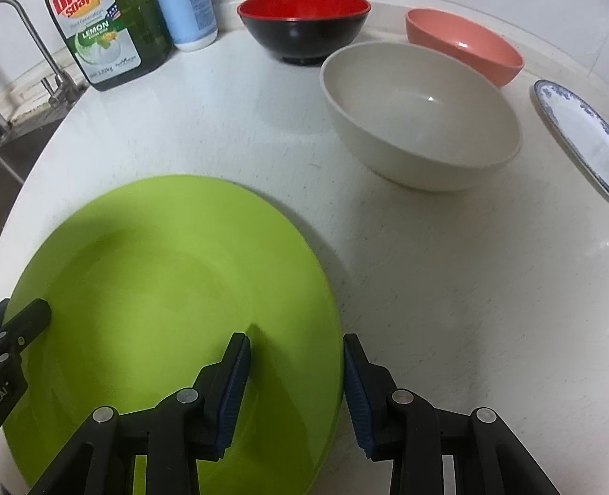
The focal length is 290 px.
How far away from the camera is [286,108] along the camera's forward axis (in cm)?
20.2

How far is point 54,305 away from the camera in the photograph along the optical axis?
0.124m

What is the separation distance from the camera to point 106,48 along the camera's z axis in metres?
0.198

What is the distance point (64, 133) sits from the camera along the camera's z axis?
0.226 m

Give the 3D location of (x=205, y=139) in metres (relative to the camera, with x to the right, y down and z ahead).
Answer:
(-0.071, -0.079, 0.192)

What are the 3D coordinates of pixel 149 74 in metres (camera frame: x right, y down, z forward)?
(-0.173, -0.201, 0.253)

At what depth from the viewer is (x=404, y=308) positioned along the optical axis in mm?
135

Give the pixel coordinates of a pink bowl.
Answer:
(463,47)

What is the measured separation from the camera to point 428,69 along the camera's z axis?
0.167 m

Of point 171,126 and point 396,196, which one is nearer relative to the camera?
point 396,196

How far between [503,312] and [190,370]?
0.537 ft

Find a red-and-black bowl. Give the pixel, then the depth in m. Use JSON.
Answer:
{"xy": [304, 27], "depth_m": 0.169}

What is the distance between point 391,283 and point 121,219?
15.1 cm

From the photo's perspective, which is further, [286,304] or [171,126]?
[171,126]

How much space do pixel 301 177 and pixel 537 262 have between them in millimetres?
162

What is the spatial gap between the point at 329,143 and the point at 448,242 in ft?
0.320

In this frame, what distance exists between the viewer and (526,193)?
165 mm

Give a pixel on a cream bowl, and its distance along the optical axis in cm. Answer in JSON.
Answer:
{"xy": [422, 127], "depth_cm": 19.1}

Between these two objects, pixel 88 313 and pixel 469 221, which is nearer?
pixel 88 313

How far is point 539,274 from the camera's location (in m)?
0.139
